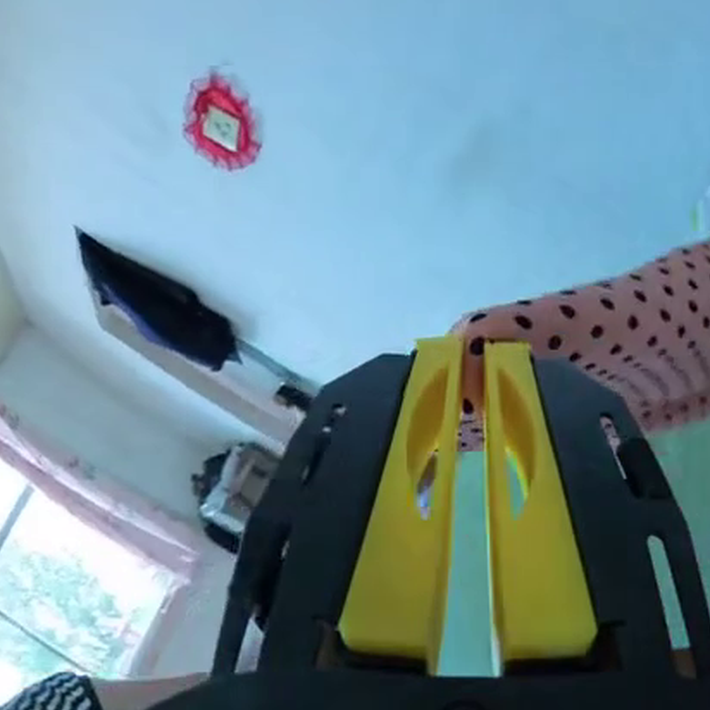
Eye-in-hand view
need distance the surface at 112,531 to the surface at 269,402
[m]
~2.23 m
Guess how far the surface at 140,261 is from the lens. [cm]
~241 cm
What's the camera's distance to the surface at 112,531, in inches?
~161 in
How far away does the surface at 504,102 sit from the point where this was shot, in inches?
~41 in
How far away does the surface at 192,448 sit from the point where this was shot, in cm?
~454 cm
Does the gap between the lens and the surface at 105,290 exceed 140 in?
no
